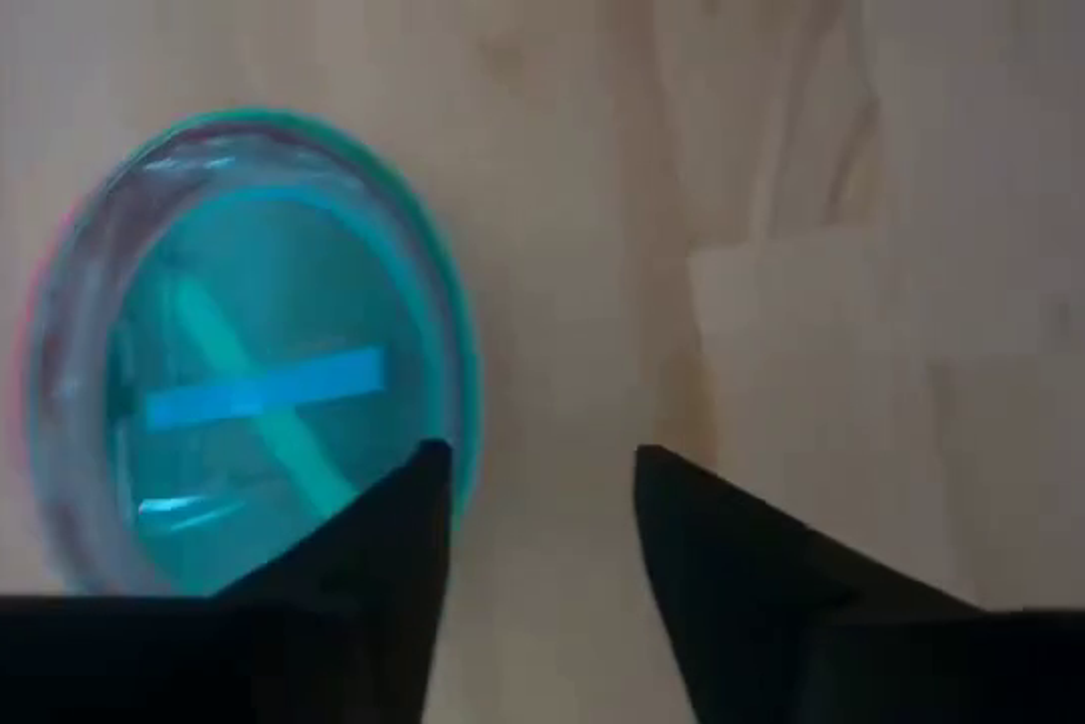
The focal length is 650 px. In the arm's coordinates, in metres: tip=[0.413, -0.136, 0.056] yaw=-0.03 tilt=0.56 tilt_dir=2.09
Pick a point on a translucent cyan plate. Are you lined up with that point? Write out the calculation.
Translucent cyan plate: at (254, 363)
Spot straight below the gripper: (608, 472)
Offset right in the picture ~ -0.096 m
Offset up in the picture ~ 0.029 m
Picture right, in the arm's axes = (cos(yaw), sin(yaw)) = (cos(-0.03), sin(-0.03)) = (1.000, -0.030)
Picture up, in the arm's axes = (-sin(yaw), cos(yaw)) = (0.030, 1.000)
Move = offset right * picture right + offset up * picture up = -0.096 * (1.000, -0.030) + 0.029 * (0.030, 1.000) = (-0.095, 0.032) m
Goal = tip + move = (0.413, -0.136) + (-0.095, 0.032) = (0.318, -0.104) m
Length of the move = sqrt((-0.095)**2 + 0.032**2) = 0.100 m
Lined up (within 0.02 m)? 0.100 >= 0.02, so no
